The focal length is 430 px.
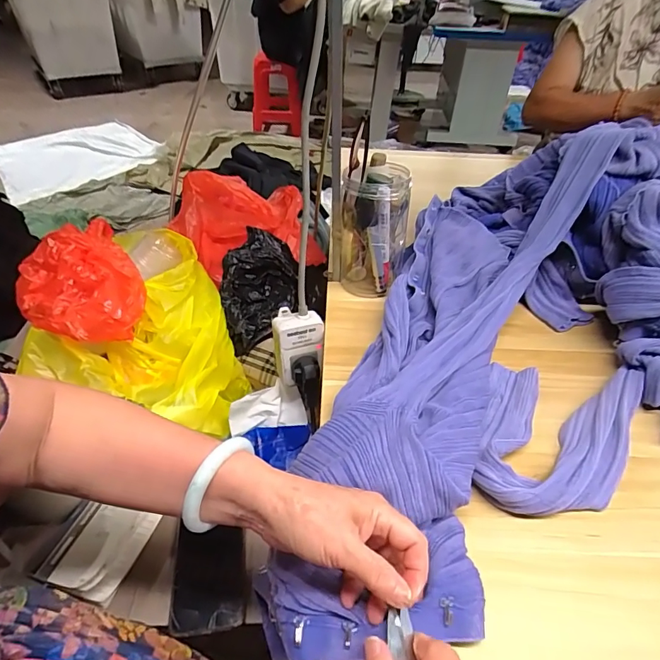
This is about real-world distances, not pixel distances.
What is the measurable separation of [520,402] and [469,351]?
0.071 metres

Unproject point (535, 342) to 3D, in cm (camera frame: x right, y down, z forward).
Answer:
(24.8, 1.5, 52.4)

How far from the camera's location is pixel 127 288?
54.6cm

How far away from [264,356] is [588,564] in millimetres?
465

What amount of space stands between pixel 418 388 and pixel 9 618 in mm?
350

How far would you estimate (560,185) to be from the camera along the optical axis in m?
0.553

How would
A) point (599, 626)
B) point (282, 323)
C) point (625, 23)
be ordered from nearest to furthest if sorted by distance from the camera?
point (599, 626)
point (282, 323)
point (625, 23)

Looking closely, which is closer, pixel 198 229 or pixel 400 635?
pixel 400 635

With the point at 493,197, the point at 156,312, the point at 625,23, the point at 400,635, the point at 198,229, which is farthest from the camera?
the point at 625,23

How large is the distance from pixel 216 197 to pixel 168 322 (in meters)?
0.313

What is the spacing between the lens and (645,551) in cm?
34.4

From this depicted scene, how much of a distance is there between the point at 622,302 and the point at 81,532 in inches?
25.73

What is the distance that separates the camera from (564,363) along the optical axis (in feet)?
1.626

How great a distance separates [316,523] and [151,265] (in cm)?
53.7

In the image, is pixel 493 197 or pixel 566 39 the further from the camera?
pixel 566 39

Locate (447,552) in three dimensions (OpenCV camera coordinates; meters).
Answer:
(0.084, 0.160, 0.312)

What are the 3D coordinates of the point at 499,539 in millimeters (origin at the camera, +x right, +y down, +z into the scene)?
(136, 168, 348)

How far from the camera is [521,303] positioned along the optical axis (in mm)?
566

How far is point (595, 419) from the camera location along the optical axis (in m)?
0.424

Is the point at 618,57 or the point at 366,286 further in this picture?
the point at 618,57

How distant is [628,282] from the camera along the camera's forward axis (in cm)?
47.6

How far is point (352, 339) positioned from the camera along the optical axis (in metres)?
0.524

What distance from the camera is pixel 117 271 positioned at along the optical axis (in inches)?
21.62
